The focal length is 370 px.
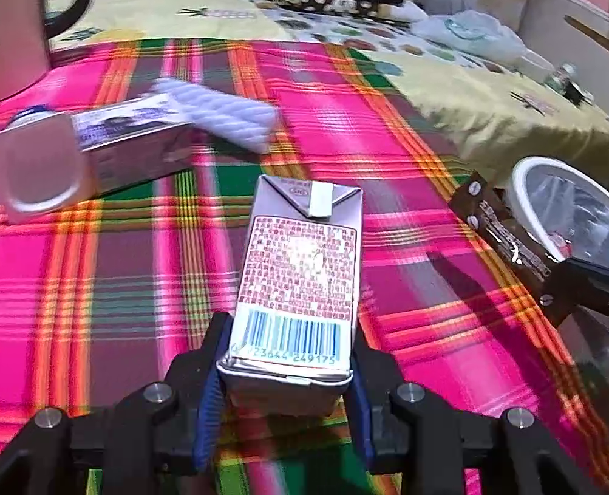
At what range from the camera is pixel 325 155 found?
0.280 metres

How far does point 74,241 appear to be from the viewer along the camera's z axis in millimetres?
183

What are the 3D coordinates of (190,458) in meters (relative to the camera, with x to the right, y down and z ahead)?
(-0.022, 0.043, 0.065)

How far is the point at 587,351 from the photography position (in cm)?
19.9

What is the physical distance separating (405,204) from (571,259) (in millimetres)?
129

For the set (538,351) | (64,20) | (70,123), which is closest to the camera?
(70,123)

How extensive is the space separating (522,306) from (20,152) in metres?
0.320

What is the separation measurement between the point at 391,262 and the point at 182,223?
4.93 inches

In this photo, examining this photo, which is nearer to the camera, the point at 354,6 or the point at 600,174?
the point at 600,174

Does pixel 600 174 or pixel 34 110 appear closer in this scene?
pixel 34 110

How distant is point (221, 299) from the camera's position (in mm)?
181

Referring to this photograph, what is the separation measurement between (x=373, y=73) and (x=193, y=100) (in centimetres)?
26.2

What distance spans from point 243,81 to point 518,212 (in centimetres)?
28.8

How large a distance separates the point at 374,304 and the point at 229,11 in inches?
36.21

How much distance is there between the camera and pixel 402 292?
0.674 ft

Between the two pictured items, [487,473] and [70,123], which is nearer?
[487,473]

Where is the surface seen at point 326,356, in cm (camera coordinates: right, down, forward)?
(0.6, 2.8, 9.2)

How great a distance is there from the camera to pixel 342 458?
5.47 inches

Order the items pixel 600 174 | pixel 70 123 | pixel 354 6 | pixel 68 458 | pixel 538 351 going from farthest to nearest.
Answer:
pixel 354 6, pixel 600 174, pixel 538 351, pixel 70 123, pixel 68 458

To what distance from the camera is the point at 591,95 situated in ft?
3.104

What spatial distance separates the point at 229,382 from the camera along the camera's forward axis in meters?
0.093

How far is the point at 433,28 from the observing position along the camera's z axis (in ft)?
3.113

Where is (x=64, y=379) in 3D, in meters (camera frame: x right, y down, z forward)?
(-0.104, 0.061, 0.134)
